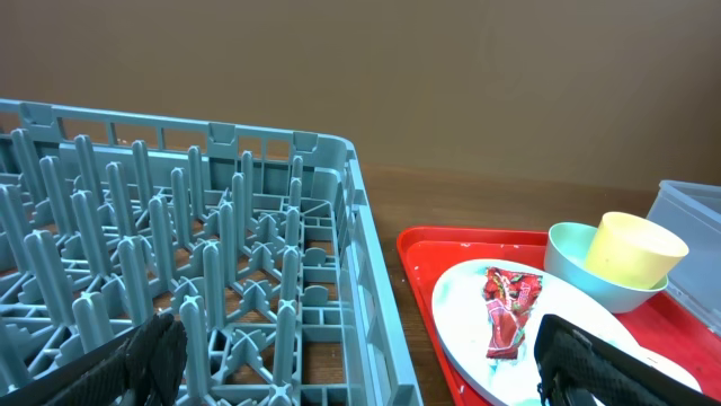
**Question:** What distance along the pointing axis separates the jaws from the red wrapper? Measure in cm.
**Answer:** 20.7 cm along the approach axis.

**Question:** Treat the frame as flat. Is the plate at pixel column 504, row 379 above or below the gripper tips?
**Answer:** In the frame, the plate at pixel column 504, row 379 is below the gripper tips.

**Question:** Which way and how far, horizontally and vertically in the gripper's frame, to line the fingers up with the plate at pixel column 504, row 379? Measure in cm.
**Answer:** It's 10.9 cm right and 16.8 cm down in the gripper's frame.

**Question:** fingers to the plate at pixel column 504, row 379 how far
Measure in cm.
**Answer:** It measures 23.2 cm.

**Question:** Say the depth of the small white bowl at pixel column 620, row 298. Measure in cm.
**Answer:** That's 36.0 cm.

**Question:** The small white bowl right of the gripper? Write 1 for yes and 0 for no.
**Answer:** 1

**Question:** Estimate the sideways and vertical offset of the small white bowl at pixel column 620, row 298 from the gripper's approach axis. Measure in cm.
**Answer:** Move 25.8 cm right and 17.1 cm down.

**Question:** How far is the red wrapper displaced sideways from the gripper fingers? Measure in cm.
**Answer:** 14.5 cm right, roughly.

